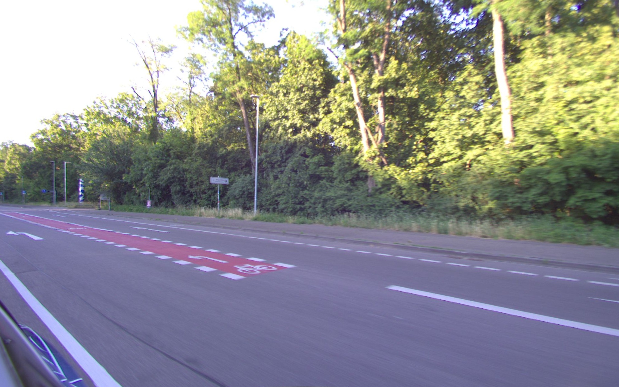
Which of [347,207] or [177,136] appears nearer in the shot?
[347,207]

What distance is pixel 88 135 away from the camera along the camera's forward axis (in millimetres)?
61183

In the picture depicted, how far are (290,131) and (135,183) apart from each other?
22.5 metres

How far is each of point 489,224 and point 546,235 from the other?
9.06ft

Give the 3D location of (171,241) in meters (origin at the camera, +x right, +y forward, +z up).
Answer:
(-4.78, 11.59, -1.72)

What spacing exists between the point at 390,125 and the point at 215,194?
54.3ft

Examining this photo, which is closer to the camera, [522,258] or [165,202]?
[522,258]

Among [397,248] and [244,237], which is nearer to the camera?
[397,248]

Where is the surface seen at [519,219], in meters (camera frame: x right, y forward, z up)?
(8.87, 13.27, -1.09)

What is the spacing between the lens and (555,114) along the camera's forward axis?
12.0 m

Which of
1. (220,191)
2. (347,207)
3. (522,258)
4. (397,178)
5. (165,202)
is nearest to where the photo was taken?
(522,258)

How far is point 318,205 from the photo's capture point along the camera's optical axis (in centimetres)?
1955

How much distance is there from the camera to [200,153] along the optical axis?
31.7m

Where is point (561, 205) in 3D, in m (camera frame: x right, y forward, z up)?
(10.83, 13.58, -0.52)

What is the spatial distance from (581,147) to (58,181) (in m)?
81.1

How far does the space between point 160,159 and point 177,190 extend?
466cm

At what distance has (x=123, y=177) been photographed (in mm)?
40980

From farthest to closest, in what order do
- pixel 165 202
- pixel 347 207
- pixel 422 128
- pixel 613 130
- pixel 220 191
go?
pixel 165 202 > pixel 220 191 > pixel 422 128 > pixel 347 207 > pixel 613 130

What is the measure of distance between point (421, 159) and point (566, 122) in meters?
8.01

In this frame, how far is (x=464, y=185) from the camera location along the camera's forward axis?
1567 cm

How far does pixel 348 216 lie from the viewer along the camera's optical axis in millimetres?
17448

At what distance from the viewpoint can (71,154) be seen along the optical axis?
6455cm

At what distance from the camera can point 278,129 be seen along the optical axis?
2499 cm
